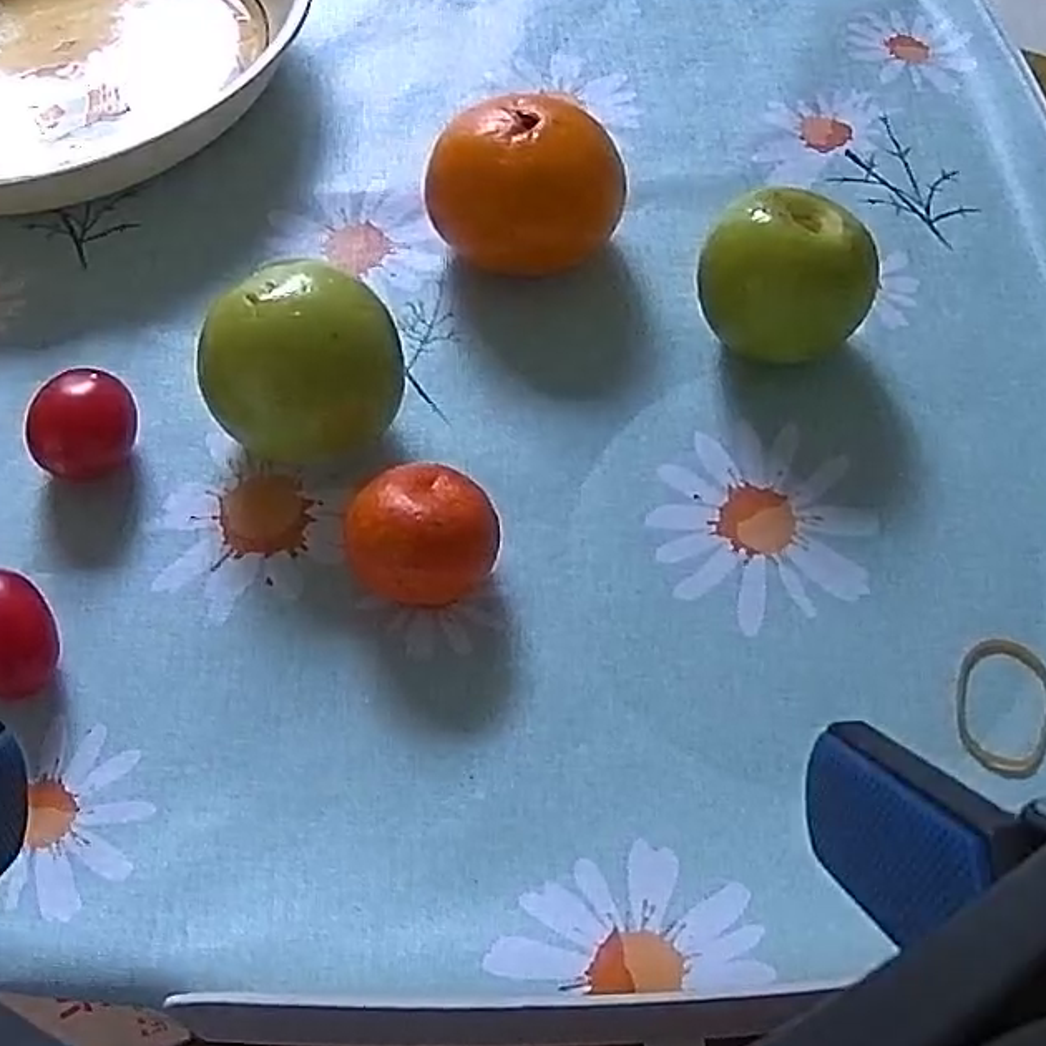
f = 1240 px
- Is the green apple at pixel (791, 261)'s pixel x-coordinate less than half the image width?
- no
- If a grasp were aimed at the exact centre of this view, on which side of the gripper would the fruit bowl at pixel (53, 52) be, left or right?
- left
